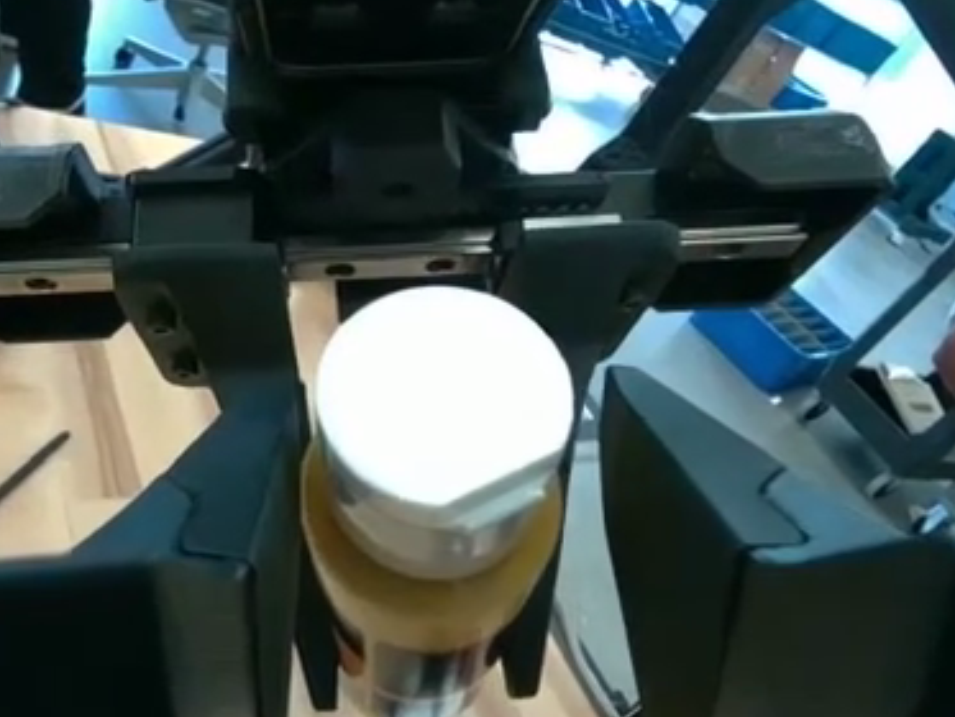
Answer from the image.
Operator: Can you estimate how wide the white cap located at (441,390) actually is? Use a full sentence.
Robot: The breadth of the white cap located at (441,390) is about 1.0 inches.
